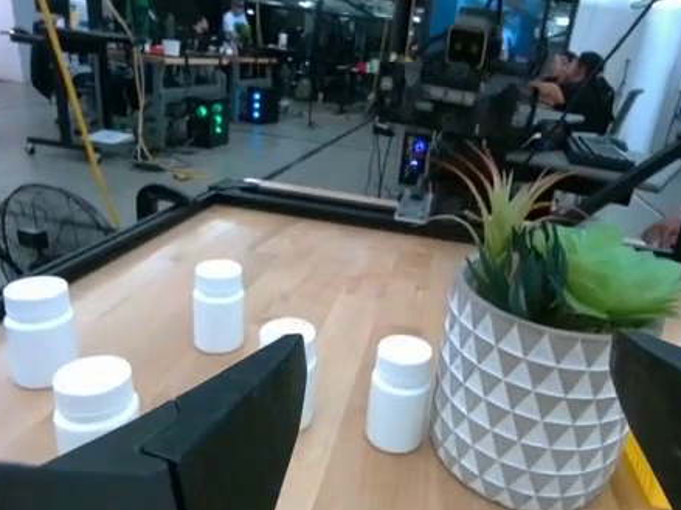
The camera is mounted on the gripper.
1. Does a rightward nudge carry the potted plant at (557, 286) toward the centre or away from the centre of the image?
away from the centre
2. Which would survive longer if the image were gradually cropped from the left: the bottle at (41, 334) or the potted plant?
the potted plant
